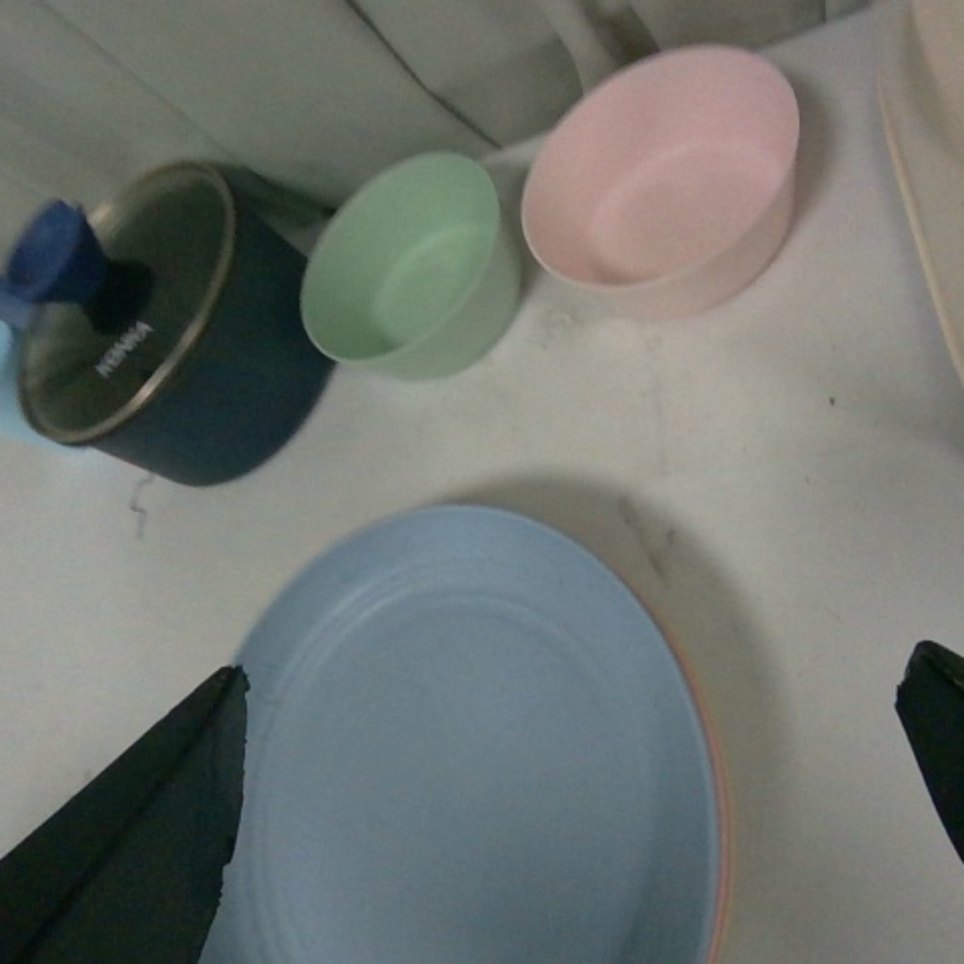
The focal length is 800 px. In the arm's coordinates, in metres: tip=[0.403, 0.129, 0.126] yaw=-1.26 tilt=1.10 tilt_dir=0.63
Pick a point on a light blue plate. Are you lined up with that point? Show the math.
Light blue plate: pixel (480, 778)
Going straight down, the gripper lands at: (829, 818)
Offset right in the picture ≈ -0.121 m
Offset up in the picture ≈ 0.019 m
Picture right, in the arm's axes = (cos(yaw), sin(yaw)) = (cos(-1.26), sin(-1.26)) = (0.306, -0.952)
Picture up, in the arm's axes = (-sin(yaw), cos(yaw)) = (0.952, 0.306)
Move = offset right * picture right + offset up * picture up = -0.121 * (0.306, -0.952) + 0.019 * (0.952, 0.306) = (-0.019, 0.121) m
Goal = tip + move = (0.403, 0.129) + (-0.019, 0.121) = (0.384, 0.250) m
Length of the move = sqrt((-0.019)^2 + 0.121^2) = 0.122 m
Lined up (within 0.02 m)? 0.122 >= 0.02, so no
